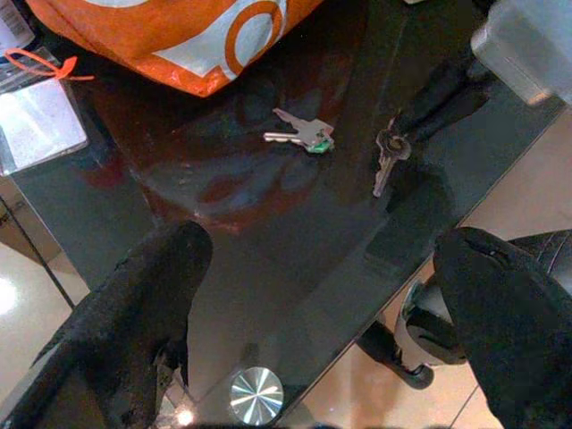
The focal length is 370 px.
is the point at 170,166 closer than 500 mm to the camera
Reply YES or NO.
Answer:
YES
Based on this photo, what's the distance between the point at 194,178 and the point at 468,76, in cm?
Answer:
Estimated: 18.0 cm.
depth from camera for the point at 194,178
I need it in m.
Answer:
0.254 m, roughly.
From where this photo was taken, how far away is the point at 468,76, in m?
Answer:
It's about 0.190 m away.
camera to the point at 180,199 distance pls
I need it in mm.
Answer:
247 mm, roughly.
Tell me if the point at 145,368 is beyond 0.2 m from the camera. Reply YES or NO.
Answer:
NO
